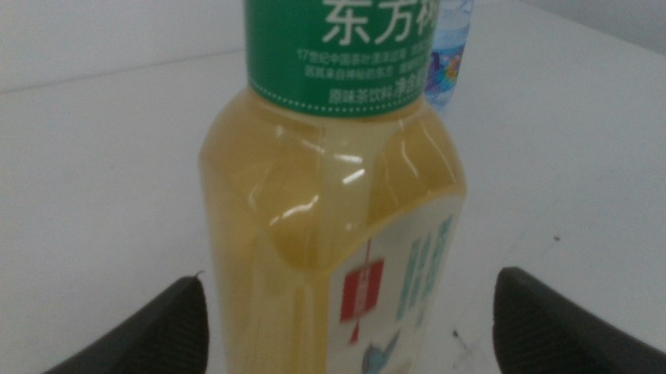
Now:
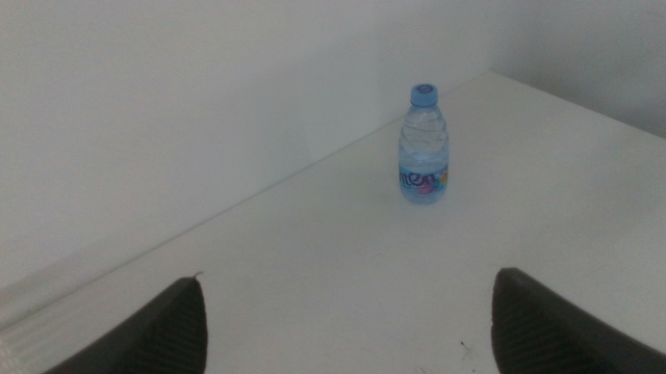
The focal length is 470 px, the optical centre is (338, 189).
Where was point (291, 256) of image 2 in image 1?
[175, 138]
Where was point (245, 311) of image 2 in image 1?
[51, 203]
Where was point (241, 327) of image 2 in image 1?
[30, 228]
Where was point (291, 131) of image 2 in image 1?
out of view
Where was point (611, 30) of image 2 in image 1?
out of view
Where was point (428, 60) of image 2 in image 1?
out of view
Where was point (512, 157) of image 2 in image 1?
[554, 76]
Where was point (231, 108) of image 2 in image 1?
out of view
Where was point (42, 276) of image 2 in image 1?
out of view
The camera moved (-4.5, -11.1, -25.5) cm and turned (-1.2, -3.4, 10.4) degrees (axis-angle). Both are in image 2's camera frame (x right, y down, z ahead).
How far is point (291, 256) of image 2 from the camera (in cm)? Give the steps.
In image 1: (175, 138)
Lens distortion: small
Corrected for the turn = (175, 138) rotated by (1.2, 3.4, -10.4) degrees = (198, 156)
Shift in y = 156 − 256 = -100 px
Pixels from centre = 156 − 189 = -33 px
Depth = (focal length × move down − pixels from centre × move ahead) / shift = (470 × (-11.1) − (-33) × (-25.5)) / (-100) = (-5217 − 841.5) / (-100) = -6058.5 / (-100) = 60.6 cm
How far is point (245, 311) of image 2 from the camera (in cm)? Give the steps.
In image 1: (51, 203)
Lens distortion: small
Corrected for the turn = (51, 203) rotated by (1.2, 3.4, -10.4) degrees = (94, 240)
Shift in x = 94 − 245 = -151 px
Pixels from centre = 94 − 338 = -244 px
Depth = (focal length × move right − pixels from centre × move ahead) / shift = (470 × (-4.5) − (-244) × (-25.5)) / (-151) = (-2115 − 6222) / (-151) = -8337 / (-151) = 55.2 cm
